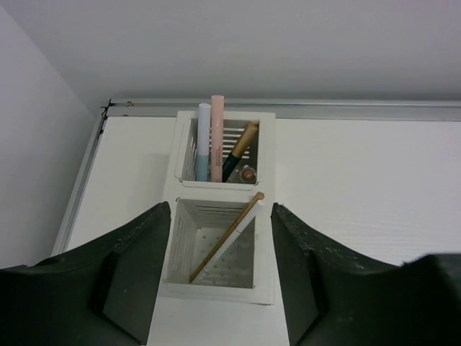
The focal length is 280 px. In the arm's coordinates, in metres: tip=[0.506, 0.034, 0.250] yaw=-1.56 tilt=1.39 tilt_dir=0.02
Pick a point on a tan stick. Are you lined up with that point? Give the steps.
Tan stick: pixel (260, 196)
Where the gripper would land if it went straight down: (240, 278)
Gap right in the picture ≈ 0.025 m
Gap up in the picture ≈ 0.049 m
Picture right, in the arm's axes = (cos(yaw), sin(yaw)) = (cos(-1.56), sin(-1.56)) = (0.011, -1.000)
Picture up, in the arm's axes = (-sin(yaw), cos(yaw)) = (1.000, 0.011)
Move = gap right × picture right + gap up × picture up = 0.025 × (0.011, -1.000) + 0.049 × (1.000, 0.011) = (0.049, -0.024) m
Target = tip + move = (0.506, 0.034) + (0.049, -0.024) = (0.555, 0.010) m
Length of the move = √(0.049² + (-0.024)²) = 0.055 m
Lined up (within 0.02 m)? 0.055 ≥ 0.02, so no
